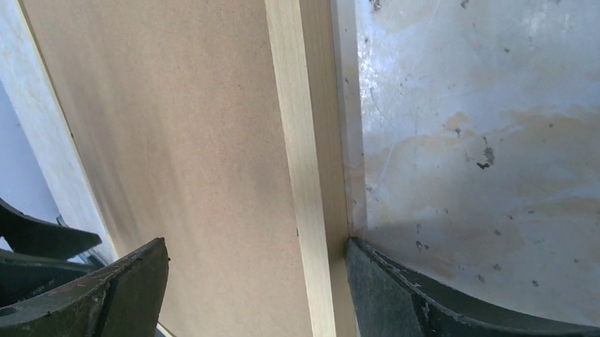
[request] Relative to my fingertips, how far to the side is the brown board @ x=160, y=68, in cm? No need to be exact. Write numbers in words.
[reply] left by six centimetres
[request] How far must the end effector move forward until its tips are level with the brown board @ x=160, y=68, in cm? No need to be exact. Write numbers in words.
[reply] eleven centimetres
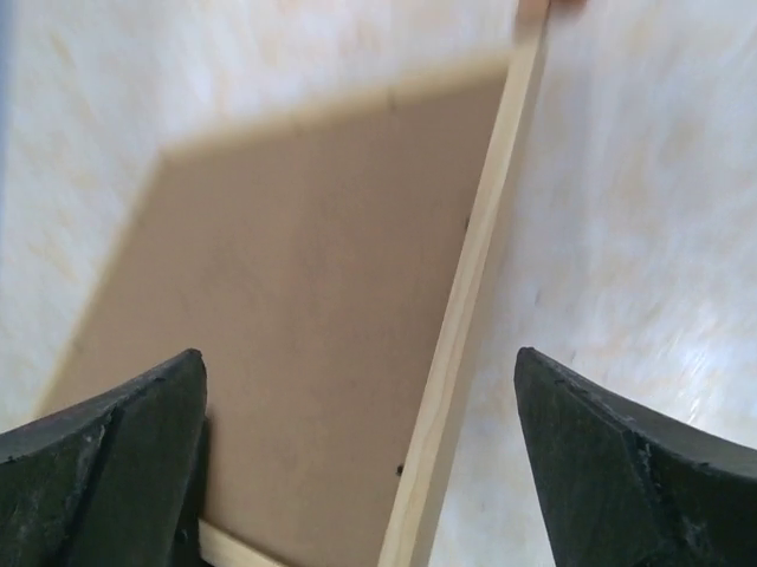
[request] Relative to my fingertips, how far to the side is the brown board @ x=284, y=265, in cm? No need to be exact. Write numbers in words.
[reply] left by six centimetres
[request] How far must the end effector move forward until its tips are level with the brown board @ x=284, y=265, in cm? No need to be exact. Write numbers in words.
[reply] nineteen centimetres
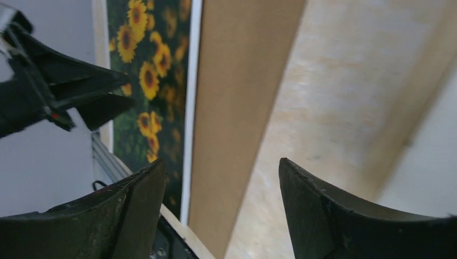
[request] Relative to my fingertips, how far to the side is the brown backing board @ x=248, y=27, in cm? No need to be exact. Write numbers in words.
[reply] right by two centimetres
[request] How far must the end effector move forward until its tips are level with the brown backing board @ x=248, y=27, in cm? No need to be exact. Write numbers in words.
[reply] twelve centimetres
